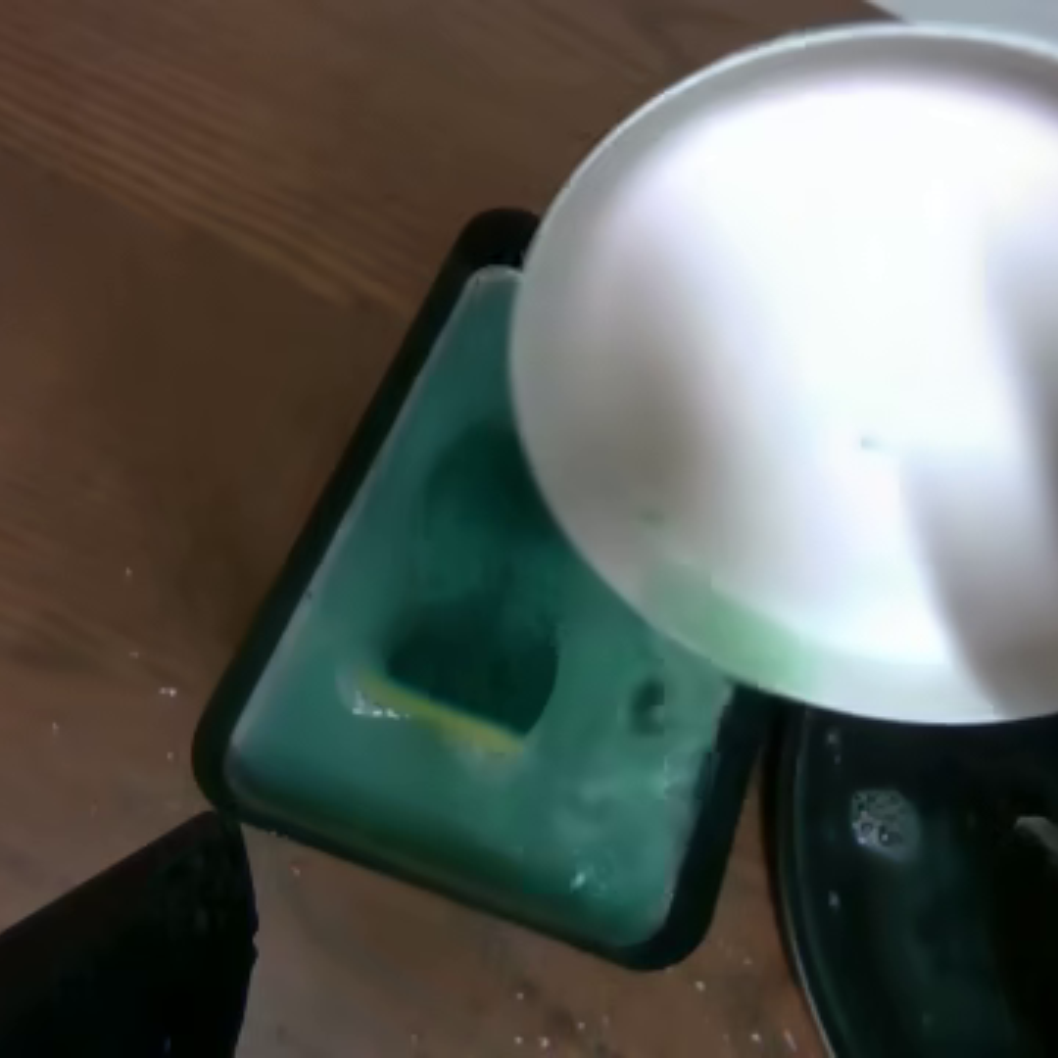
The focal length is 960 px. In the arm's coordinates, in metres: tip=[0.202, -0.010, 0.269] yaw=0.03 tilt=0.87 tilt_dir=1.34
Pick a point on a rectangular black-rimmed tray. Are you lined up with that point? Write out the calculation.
Rectangular black-rimmed tray: at (495, 236)
Spot straight below the gripper: (387, 891)
Gap right in the image ≈ 0.016 m
Gap up in the image ≈ 0.272 m
Image right, in the arm's axes = (cos(yaw), sin(yaw)) = (cos(0.03), sin(0.03)) = (1.000, 0.030)
Image up, in the arm's axes = (-sin(yaw), cos(yaw)) = (-0.030, 1.000)
Move = gap right × image right + gap up × image up = 0.016 × (1.000, 0.030) + 0.272 × (-0.030, 1.000) = (0.008, 0.272) m
New position = tip + move = (0.202, -0.010) + (0.008, 0.272) = (0.210, 0.262) m
Distance to move = √(0.008² + 0.272²) = 0.272 m
Lined up (within 0.02 m)? 0.272 ≥ 0.02, so no
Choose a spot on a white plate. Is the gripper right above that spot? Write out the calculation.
White plate: at (921, 268)
Spot straight below the gripper: (387, 891)
Gap right in the image ≈ 0.085 m
Gap up in the image ≈ 0.129 m
Image right, in the arm's axes = (cos(yaw), sin(yaw)) = (cos(0.03), sin(0.03)) = (1.000, 0.030)
Image up, in the arm's axes = (-sin(yaw), cos(yaw)) = (-0.030, 1.000)
Move = gap right × image right + gap up × image up = 0.085 × (1.000, 0.030) + 0.129 × (-0.030, 1.000) = (0.081, 0.132) m
New position = tip + move = (0.202, -0.010) + (0.081, 0.132) = (0.283, 0.122) m
Distance to move = √(0.081² + 0.132²) = 0.155 m
Lined up (within 0.02 m)? 0.155 ≥ 0.02, so no
